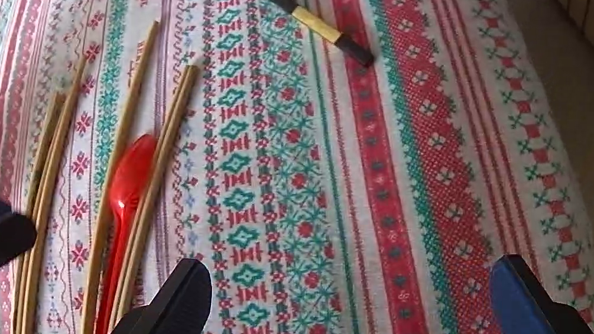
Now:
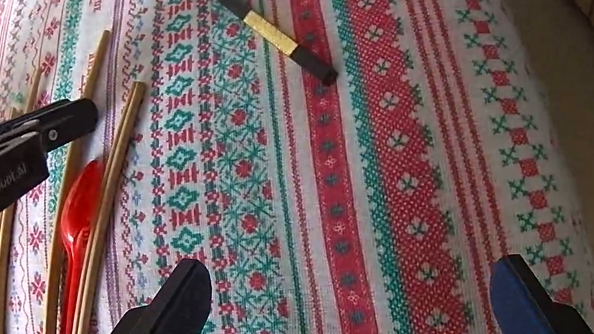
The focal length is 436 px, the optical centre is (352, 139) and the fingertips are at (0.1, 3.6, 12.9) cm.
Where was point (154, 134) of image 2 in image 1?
[207, 110]
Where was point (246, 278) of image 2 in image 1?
[295, 228]
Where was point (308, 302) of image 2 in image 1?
[352, 243]
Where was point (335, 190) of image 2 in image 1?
[375, 149]
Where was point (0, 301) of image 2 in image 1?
[35, 271]
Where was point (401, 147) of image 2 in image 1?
[430, 113]
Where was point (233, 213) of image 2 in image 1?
[283, 173]
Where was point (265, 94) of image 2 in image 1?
[311, 74]
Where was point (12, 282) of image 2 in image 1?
[48, 253]
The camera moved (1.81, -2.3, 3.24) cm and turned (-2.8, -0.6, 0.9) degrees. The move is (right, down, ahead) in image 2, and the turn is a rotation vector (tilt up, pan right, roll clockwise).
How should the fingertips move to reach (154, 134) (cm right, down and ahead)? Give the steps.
Same point in image 1: (207, 110)
Lens distortion: too large to triangulate
Estimated depth ~ 18.9 cm
Right of the camera ~ -9.2 cm
Down from the camera ~ -0.2 cm
Offset = (right, down, depth) - fingertips = (-9.2, -0.2, 18.9) - (0.1, 3.6, 12.9) = (-9.3, -3.8, 6.0) cm
Between the fingers? no
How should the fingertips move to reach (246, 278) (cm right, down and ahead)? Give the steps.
Same point in image 1: (295, 228)
Lens distortion: too large to triangulate
Estimated depth ~ 15.6 cm
Right of the camera ~ -4.0 cm
Down from the camera ~ 5.3 cm
Offset = (right, down, depth) - fingertips = (-4.0, 5.3, 15.6) - (0.1, 3.6, 12.9) = (-4.1, 1.7, 2.7) cm
Between the fingers? no
